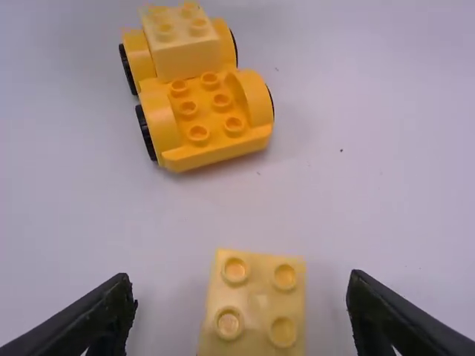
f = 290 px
Guess how far the loose yellow block is from the lens.
1) 9cm
2) 5cm
1
